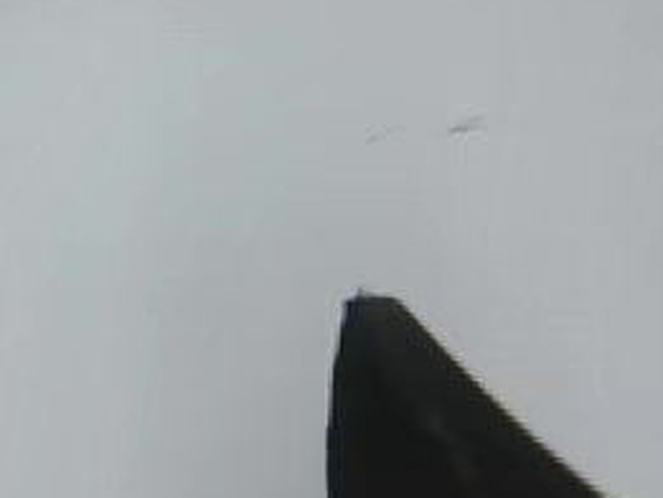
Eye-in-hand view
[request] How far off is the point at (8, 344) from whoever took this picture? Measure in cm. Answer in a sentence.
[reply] The distance between the lens and the point at (8, 344) is 36.5 centimeters.
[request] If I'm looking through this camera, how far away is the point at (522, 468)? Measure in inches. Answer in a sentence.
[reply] Measured from the camera, the point at (522, 468) is 3.7 inches away.
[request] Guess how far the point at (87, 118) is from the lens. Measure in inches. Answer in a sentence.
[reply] The depth of the point at (87, 118) is 15.9 inches.
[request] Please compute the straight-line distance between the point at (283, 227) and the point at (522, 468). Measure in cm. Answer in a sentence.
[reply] In the real scene, the point at (283, 227) and the point at (522, 468) are separated by 30.0 centimeters, point to point.
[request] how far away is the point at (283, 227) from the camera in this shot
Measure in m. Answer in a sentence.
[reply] The point at (283, 227) appears at a camera distance of 0.391 meters.
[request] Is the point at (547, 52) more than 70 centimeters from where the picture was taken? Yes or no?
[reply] No.
